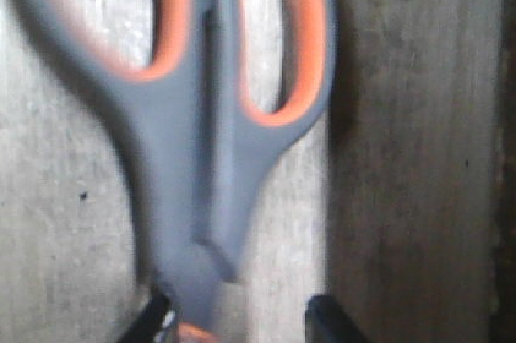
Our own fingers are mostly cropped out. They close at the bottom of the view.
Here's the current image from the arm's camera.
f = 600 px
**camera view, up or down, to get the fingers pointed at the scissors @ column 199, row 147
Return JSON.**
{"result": "up"}

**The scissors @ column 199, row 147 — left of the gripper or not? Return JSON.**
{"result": true}

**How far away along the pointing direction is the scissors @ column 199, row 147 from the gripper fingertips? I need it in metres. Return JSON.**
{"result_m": 0.042}

